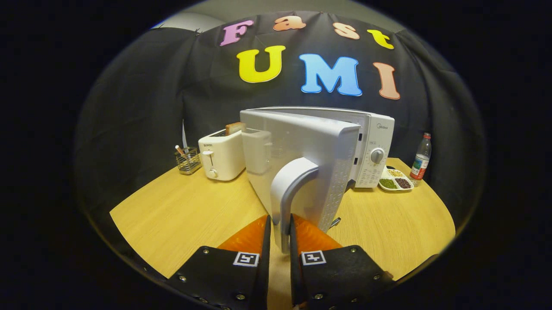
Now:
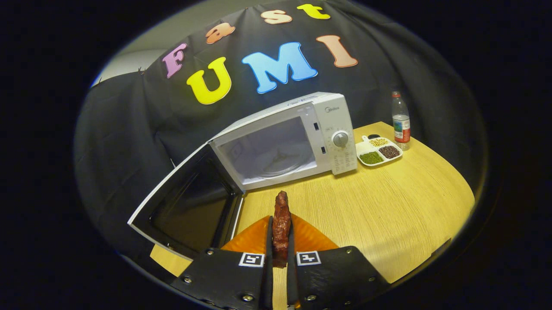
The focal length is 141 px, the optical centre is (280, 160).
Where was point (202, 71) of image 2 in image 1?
[257, 51]
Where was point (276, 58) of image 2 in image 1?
[331, 66]
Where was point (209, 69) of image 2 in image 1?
[265, 52]
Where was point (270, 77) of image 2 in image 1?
[318, 81]
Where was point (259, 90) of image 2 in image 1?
[303, 88]
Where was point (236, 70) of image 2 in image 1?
[290, 62]
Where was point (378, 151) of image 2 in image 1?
[394, 180]
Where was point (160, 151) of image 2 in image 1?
[177, 107]
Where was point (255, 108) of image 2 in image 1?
[293, 102]
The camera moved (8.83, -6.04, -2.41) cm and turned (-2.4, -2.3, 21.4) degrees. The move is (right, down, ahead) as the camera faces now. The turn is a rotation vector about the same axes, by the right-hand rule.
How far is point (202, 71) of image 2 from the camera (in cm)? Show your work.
Same point in image 1: (257, 51)
Lens distortion: too large to triangulate
Estimated depth: about 59.7 cm
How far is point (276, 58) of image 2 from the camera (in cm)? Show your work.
Same point in image 1: (331, 66)
Lens distortion: too large to triangulate
Estimated depth: about 56.0 cm
